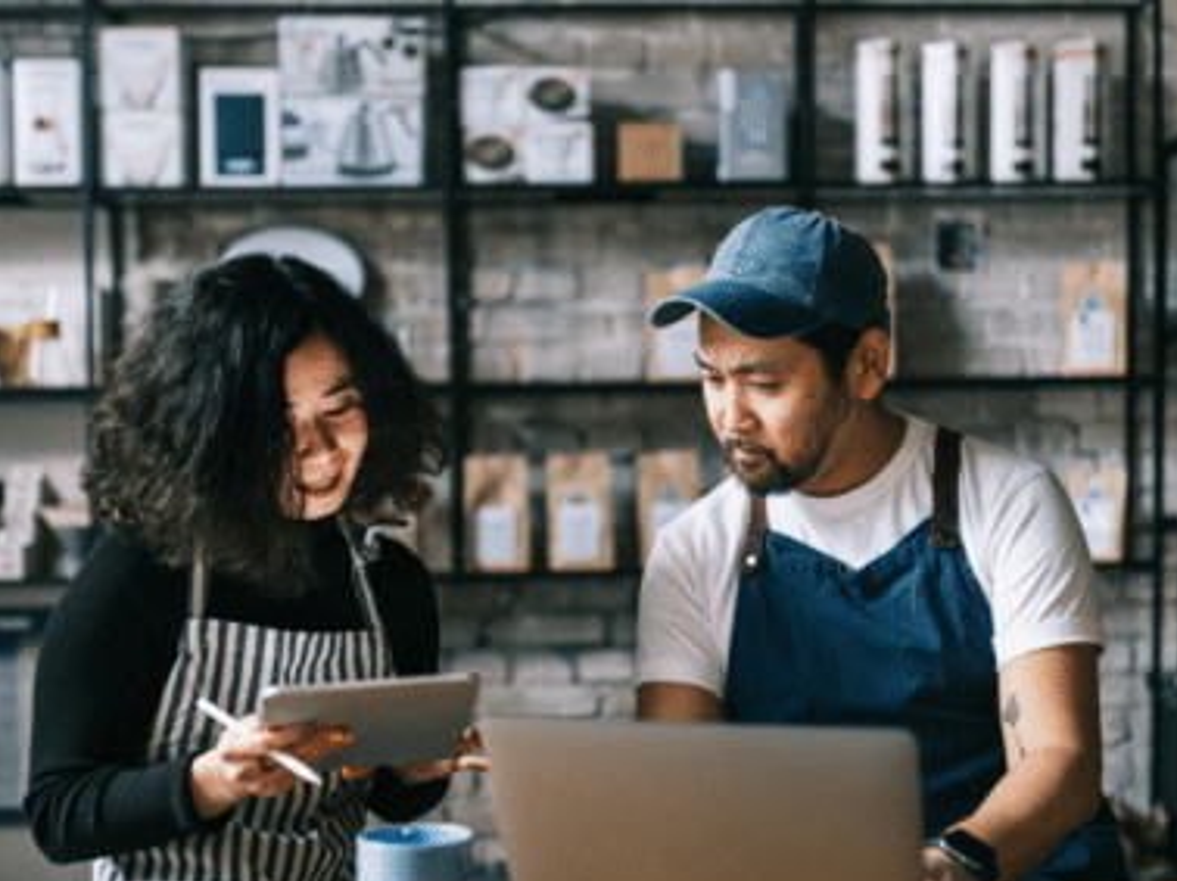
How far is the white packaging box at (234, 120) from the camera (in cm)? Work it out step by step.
Endpoints: (238, 66), (238, 187)
Actual span ≈ 28.5 cm
Span in the image = 187 − 66 = 121 px
Focal length ≈ 1310 px
Distance from the camera = focal length × actual span ÷ span in the image = 1310 × 28.5 ÷ 121 = 308.6 cm
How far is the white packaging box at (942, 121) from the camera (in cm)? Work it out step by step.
Endpoints: (944, 39), (944, 185)
Actual span ≈ 34.5 cm
Span in the image = 185 − 39 = 146 px
Distance from the camera = focal length × actual span ÷ span in the image = 1310 × 34.5 ÷ 146 = 309.6 cm
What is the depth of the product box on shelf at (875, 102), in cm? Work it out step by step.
Endpoints: (879, 37), (878, 185)
Actual span ≈ 34.9 cm
Span in the image = √((879 − 878)² + (185 − 37)²) = 148 px
Distance from the camera = focal length × actual span ÷ span in the image = 1310 × 34.9 ÷ 148 = 308.9 cm
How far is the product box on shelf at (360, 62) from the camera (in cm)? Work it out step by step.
Endpoints: (278, 57), (425, 57)
Actual span ≈ 34.5 cm
Span in the image = 425 − 278 = 147 px
Distance from the camera = focal length × actual span ÷ span in the image = 1310 × 34.5 ÷ 147 = 307.4 cm
